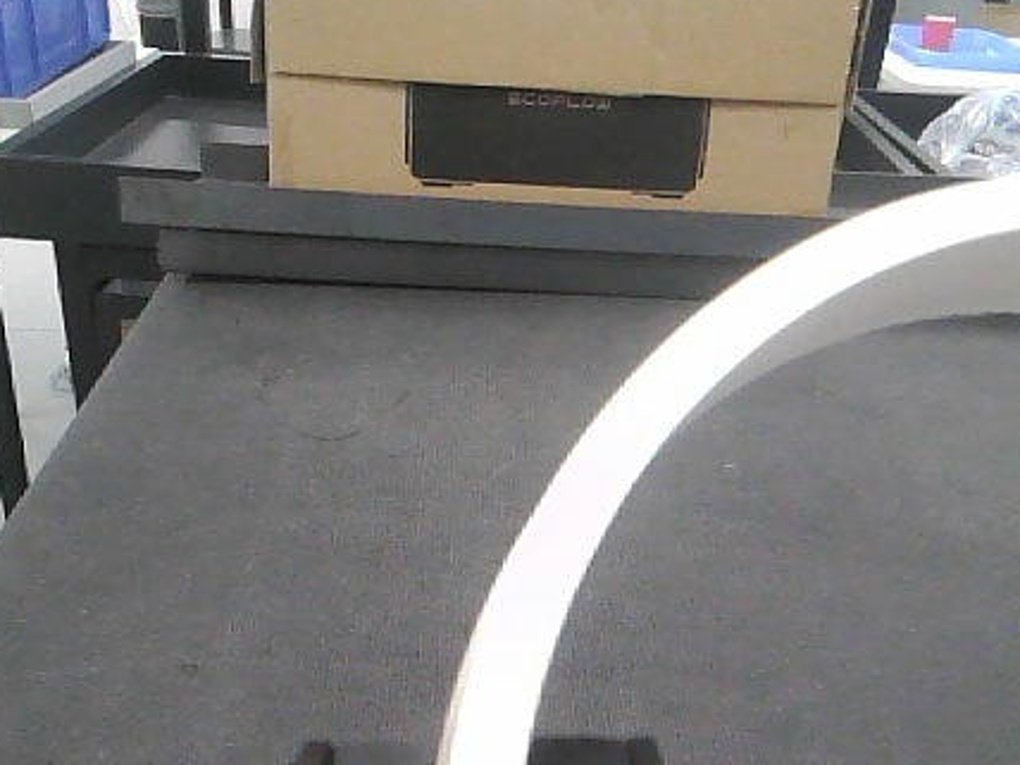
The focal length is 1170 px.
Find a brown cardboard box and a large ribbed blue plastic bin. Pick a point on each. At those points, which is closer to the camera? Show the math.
Brown cardboard box: at (751, 41), depth ~ 93.2 cm
Large ribbed blue plastic bin: at (10, 22), depth ~ 151.9 cm
Compare the depths: 93.2 < 151.9
Answer: brown cardboard box
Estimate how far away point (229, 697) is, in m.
0.552
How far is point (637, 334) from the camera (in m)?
0.940
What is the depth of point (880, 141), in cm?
165.1
